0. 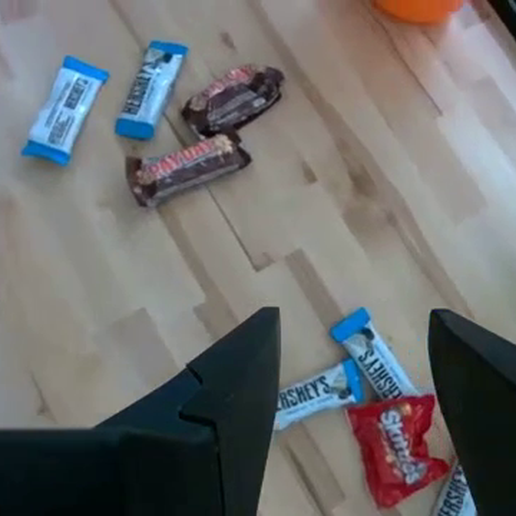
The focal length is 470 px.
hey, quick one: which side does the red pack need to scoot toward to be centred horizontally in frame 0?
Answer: left
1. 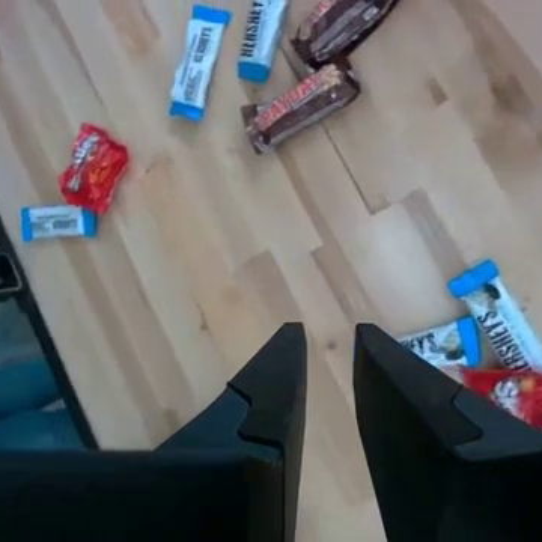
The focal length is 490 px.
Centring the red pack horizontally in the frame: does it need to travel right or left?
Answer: right
